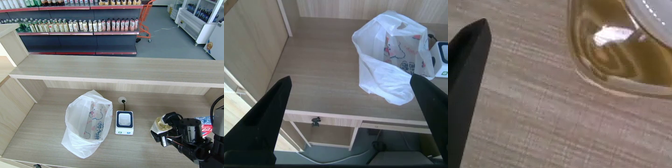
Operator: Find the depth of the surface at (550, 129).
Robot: 0.223m, roughly.
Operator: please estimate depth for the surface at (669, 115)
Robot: Around 0.219m.
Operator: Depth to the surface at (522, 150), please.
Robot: 0.224m.
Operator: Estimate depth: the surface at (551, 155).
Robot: Somewhere near 0.223m.
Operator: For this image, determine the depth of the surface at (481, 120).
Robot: It's about 0.224m away.
